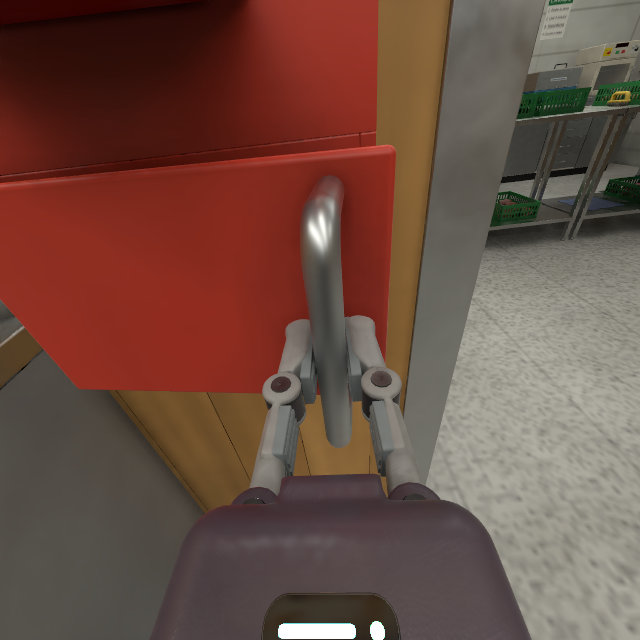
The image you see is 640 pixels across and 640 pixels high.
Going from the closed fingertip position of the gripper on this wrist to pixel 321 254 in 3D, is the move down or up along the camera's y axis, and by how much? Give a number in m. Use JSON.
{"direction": "up", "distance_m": 0.030}

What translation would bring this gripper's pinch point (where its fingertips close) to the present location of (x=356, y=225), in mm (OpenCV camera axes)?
(10, -50, -2)

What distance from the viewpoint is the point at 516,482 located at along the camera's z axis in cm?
96.0

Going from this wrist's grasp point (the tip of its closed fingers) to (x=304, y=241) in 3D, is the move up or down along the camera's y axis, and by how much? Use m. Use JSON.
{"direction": "up", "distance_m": 0.034}

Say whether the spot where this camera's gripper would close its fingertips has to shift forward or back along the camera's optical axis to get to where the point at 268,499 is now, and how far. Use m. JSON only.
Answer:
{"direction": "back", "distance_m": 0.053}

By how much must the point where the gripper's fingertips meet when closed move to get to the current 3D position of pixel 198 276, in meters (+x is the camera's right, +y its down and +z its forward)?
(-0.064, -0.033, 0.021)

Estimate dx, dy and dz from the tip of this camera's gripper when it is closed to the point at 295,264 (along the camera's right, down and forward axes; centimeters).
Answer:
(-1.6, -3.7, 1.2)

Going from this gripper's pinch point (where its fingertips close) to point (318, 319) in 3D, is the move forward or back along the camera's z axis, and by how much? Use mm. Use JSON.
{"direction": "back", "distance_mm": 28}

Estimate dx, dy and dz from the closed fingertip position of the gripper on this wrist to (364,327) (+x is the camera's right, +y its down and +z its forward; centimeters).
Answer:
(1.3, -0.9, -0.5)

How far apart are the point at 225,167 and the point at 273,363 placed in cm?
10.4

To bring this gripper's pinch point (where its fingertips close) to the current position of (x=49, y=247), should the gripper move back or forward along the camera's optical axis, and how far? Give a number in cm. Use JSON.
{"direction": "forward", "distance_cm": 2.1}

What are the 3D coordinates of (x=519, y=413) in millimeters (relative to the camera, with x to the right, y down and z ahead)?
(808, 379, 1163)

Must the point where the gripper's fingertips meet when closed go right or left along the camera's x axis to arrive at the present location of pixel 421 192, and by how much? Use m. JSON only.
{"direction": "right", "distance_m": 0.101}

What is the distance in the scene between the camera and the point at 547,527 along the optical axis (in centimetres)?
85.4

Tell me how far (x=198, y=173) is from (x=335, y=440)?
0.126 m

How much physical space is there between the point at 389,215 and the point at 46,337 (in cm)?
21.5

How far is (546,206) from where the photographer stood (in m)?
2.549

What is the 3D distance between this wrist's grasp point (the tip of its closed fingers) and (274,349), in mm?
54

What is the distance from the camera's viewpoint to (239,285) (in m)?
0.141

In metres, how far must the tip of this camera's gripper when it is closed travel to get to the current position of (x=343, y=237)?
0.047
